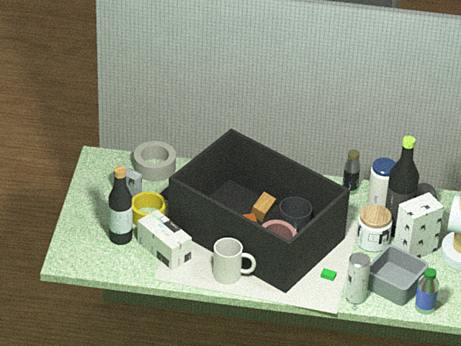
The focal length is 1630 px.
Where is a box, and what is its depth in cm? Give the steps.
Position in the image: (419, 225)
Endpoints: (413, 254), (423, 194)
Apparent size = √((423 − 413)² + (254 − 194)²) = 61 px
True size ≈ 15.7 cm
Depth = focal length × true size ÷ apparent size = 1630 × 15.7 ÷ 61 = 419.5 cm
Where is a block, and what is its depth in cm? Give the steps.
Position in the image: (263, 206)
Endpoints: (255, 216), (270, 196)
Apparent size = √((270 − 255)² + (216 − 196)²) = 25 px
True size ≈ 6.6 cm
Depth = focal length × true size ÷ apparent size = 1630 × 6.6 ÷ 25 = 430.3 cm
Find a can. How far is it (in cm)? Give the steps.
Position in the image: (357, 277)
Endpoints: (347, 276), (368, 279)
Apparent size = √((368 − 347)² + (279 − 276)²) = 21 px
True size ≈ 5.1 cm
Depth = focal length × true size ÷ apparent size = 1630 × 5.1 ÷ 21 = 395.9 cm
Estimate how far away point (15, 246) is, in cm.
539.8
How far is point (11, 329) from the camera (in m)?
5.111
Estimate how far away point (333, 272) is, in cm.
410.9
